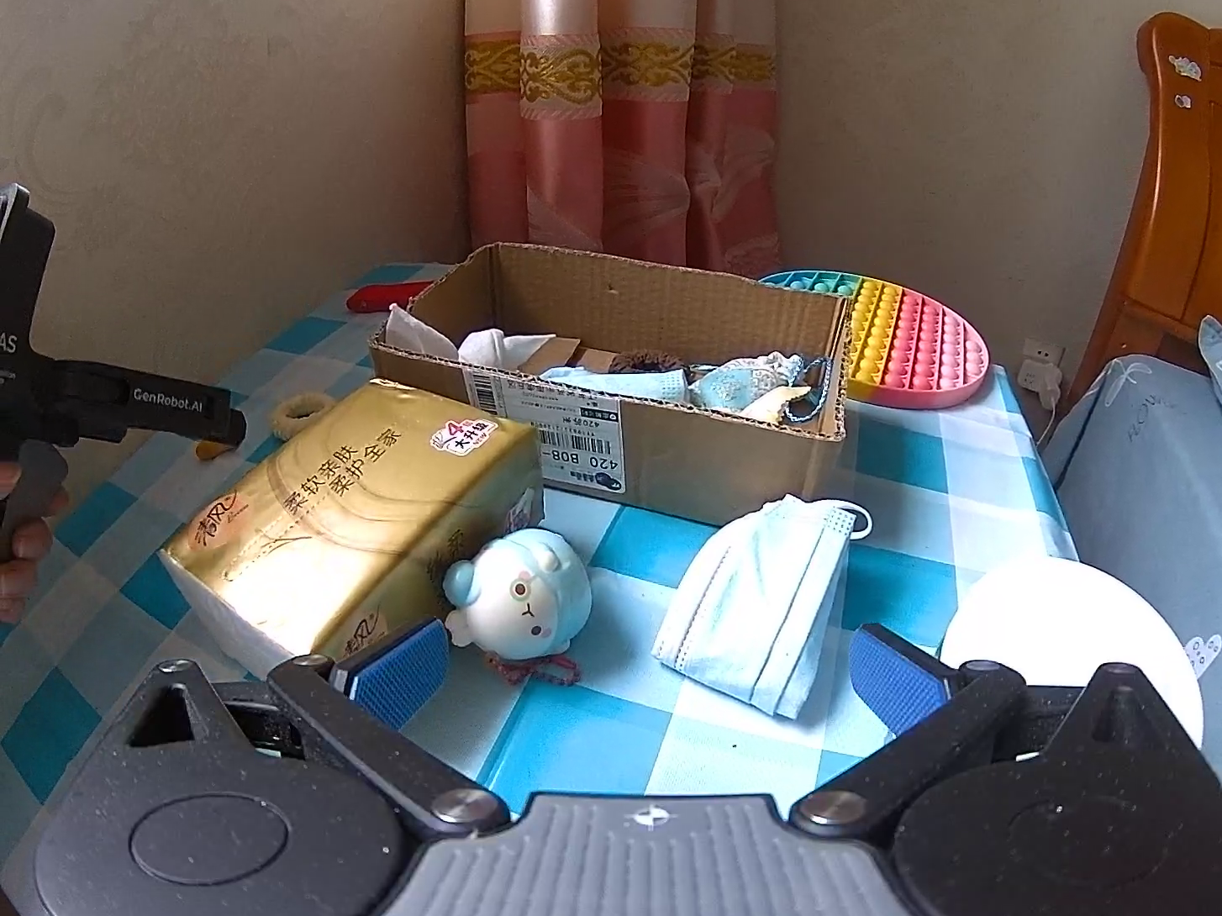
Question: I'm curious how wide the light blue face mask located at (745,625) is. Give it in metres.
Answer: approximately 0.06 m

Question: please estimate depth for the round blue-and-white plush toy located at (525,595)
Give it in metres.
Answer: approximately 0.21 m

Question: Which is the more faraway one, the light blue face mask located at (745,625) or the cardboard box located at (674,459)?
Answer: the cardboard box

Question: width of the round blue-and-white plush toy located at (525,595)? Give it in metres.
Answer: approximately 0.05 m

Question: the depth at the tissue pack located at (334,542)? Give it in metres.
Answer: approximately 0.19 m

